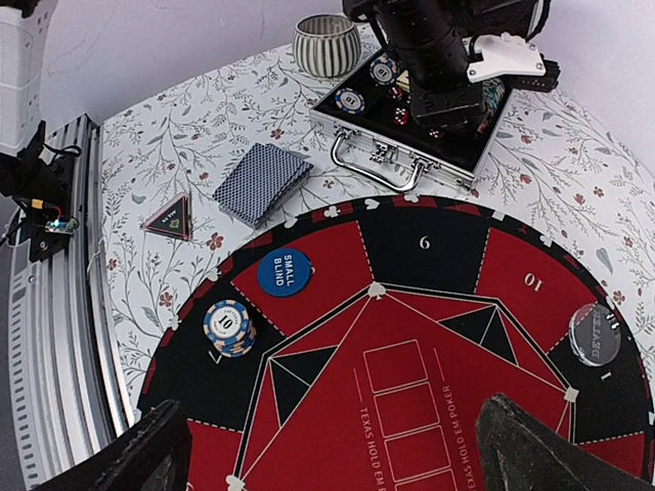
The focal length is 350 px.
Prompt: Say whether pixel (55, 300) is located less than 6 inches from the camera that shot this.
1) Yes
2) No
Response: 2

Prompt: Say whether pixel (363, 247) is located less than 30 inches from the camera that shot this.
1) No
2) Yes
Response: 2

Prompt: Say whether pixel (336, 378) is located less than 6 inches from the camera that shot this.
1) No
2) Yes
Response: 1

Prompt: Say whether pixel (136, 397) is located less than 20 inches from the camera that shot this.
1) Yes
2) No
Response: 1

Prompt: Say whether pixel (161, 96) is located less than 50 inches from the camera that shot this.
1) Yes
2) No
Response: 1

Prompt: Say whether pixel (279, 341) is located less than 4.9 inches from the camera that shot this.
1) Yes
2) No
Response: 2

